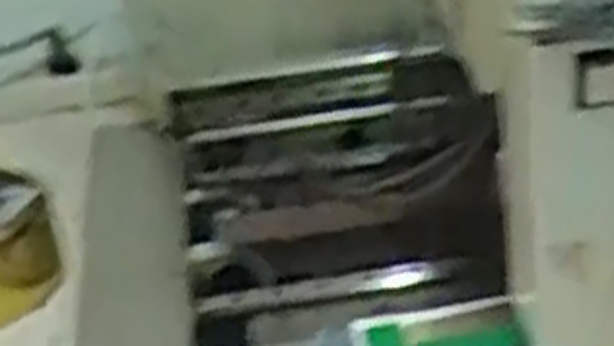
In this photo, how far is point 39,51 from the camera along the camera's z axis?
1.240 metres

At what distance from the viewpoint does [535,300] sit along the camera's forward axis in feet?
1.622

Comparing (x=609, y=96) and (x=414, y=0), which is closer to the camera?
(x=609, y=96)

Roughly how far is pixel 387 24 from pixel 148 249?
19.7cm

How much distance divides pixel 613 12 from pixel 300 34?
1.478ft

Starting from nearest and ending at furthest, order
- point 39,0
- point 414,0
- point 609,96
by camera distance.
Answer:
point 609,96, point 414,0, point 39,0

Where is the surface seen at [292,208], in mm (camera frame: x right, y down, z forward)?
(-9, 23, 874)

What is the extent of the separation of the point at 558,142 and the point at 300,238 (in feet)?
1.334

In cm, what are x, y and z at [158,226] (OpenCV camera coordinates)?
(-9.0, 3.3, 85.9)

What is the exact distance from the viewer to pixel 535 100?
1.456 feet

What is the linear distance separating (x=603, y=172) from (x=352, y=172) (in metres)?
0.426

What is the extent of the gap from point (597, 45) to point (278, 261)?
430 mm

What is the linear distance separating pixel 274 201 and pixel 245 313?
118 millimetres

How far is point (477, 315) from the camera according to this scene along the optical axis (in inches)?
27.02

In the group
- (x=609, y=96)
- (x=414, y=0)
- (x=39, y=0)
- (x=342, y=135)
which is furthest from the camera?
(x=39, y=0)

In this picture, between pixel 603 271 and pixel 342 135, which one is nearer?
pixel 603 271

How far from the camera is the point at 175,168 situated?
877 millimetres

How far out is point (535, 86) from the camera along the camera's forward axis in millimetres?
440

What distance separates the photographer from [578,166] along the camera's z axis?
456mm

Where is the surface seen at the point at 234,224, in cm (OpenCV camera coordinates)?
(-4.4, 3.2, 86.0)

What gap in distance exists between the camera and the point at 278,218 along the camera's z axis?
2.845 ft

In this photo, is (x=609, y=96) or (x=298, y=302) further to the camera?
(x=298, y=302)

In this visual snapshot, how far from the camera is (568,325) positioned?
0.496 metres
